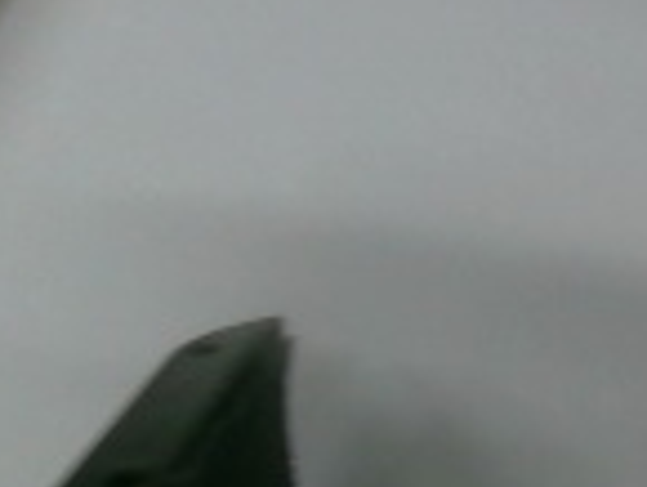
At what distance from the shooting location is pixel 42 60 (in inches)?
6.59

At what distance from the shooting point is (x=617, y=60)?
0.480 ft

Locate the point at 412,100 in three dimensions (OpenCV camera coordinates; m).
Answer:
(0.014, -0.021, 0.149)

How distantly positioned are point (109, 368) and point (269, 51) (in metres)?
0.057

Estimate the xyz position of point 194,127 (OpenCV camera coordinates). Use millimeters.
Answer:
(-19, -17, 154)

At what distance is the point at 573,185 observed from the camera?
0.136 m

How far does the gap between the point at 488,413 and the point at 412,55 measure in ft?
0.202

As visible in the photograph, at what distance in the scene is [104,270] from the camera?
142 mm

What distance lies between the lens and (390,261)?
0.135 m

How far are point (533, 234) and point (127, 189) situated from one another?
0.060 m

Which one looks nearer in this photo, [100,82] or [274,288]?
[274,288]

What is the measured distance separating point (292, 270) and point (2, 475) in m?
0.045

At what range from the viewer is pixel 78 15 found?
0.564 feet

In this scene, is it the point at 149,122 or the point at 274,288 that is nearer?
the point at 274,288

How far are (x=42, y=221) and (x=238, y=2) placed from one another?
0.049 meters

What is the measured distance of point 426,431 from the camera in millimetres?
120

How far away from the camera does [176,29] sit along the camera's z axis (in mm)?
166

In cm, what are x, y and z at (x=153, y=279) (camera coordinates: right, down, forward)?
(-2.3, 0.5, 14.0)

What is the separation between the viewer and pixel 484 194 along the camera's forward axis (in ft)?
0.452

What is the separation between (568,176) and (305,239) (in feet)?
0.126
